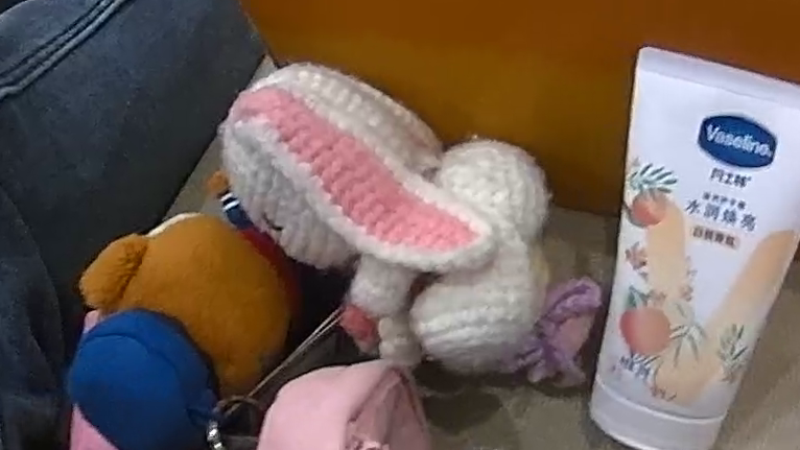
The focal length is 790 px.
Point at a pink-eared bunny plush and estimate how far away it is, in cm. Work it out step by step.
Pixel: (332, 163)
Endpoints: (223, 155), (543, 293)
Apparent size = sqrt((543 - 223)^2 + (293 - 155)^2) = 348 px
Real size ≈ 10.0 cm
Distance = focal length * real size / apparent size = 790 * 10.0 / 348 = 22.7 cm
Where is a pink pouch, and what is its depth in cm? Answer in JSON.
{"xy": [344, 436], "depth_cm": 19.8}
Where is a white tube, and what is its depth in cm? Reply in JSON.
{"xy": [727, 154], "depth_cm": 19.3}
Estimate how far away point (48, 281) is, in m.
0.295
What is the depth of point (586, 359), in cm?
25.5
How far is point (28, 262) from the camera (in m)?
0.286
